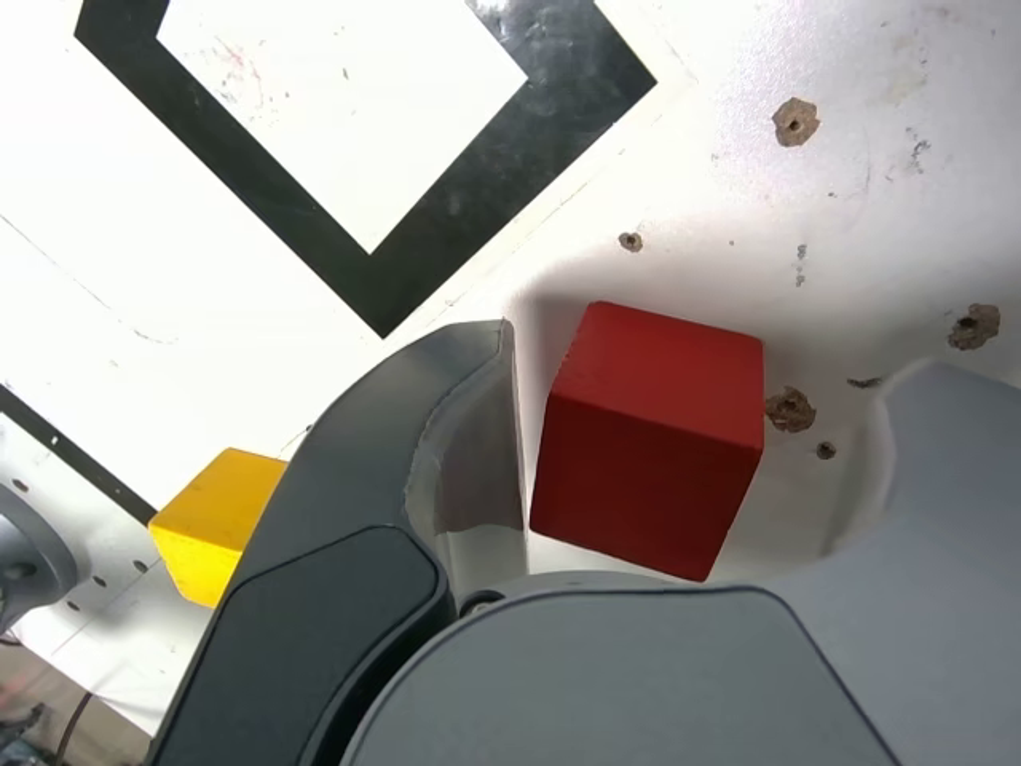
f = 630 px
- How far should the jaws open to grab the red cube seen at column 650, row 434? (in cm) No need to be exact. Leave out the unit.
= 4
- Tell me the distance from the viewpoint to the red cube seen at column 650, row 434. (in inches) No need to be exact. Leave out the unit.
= 5
